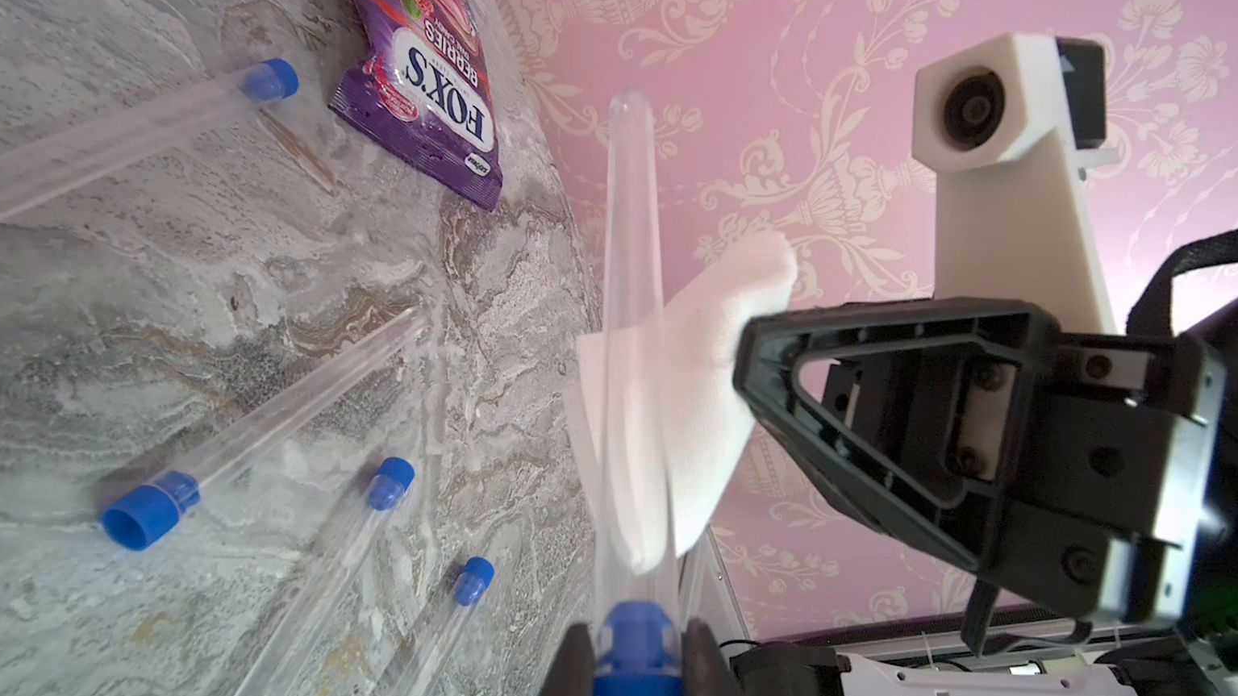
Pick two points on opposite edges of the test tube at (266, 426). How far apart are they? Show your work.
True size ~ 15.5 cm
Edges: (112, 537), (418, 318)
Size in the image = sqrt((418 - 112)**2 + (537 - 318)**2) = 376 px
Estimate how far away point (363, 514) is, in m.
0.242
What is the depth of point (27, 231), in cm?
16.1
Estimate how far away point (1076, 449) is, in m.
0.133
